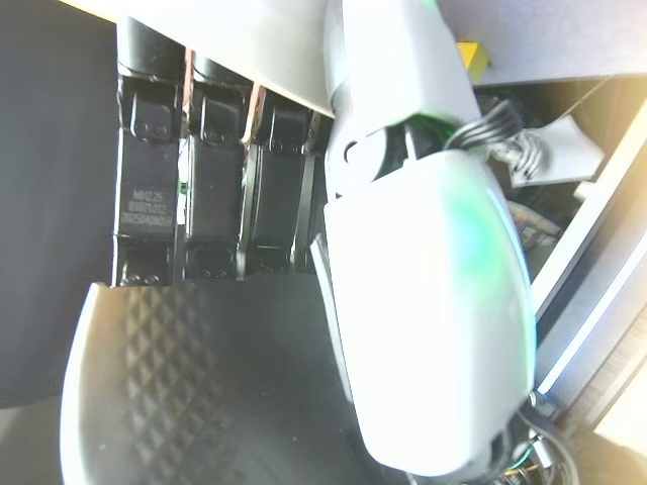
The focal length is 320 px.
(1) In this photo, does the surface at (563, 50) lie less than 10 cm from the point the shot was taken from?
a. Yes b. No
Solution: b.
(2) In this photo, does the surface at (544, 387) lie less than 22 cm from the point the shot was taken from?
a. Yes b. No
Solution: b.
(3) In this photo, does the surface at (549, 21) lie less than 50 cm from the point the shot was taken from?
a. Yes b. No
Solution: a.
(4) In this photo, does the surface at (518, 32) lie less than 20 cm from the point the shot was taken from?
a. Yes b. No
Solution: b.
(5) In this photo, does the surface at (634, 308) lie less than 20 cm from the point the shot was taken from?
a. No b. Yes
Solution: a.
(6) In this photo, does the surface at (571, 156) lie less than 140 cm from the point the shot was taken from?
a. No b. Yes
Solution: b.
